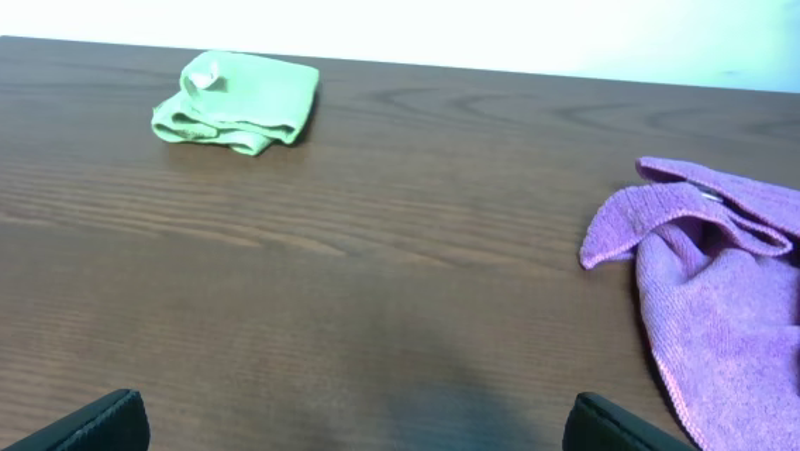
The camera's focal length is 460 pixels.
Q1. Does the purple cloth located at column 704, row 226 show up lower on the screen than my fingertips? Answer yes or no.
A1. no

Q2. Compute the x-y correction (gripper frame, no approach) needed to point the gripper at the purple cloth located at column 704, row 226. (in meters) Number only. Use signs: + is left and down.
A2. -0.256, 0.054

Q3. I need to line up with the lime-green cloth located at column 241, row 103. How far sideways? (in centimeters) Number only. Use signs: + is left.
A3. 10.4

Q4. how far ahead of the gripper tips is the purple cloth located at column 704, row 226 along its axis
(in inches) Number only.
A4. 9.2

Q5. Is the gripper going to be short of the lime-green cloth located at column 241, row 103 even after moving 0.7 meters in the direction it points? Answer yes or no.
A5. no

